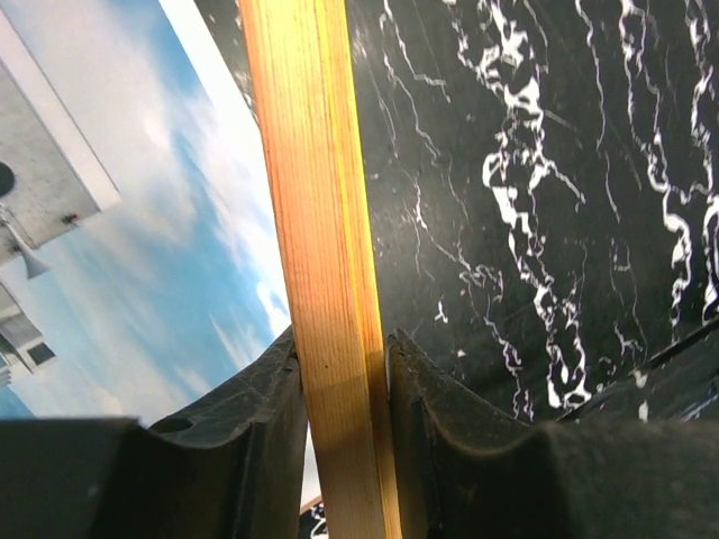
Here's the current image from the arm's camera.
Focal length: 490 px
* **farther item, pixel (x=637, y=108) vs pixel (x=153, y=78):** pixel (x=637, y=108)
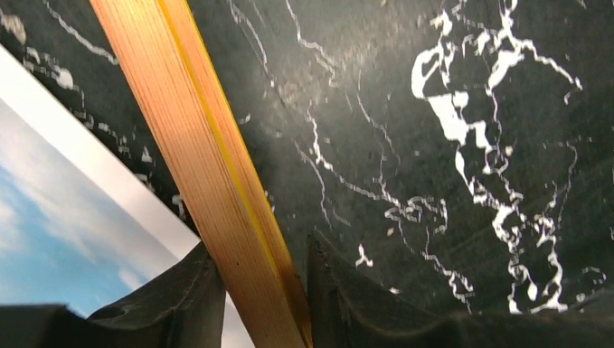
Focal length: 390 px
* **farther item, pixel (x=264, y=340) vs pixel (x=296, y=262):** pixel (x=296, y=262)
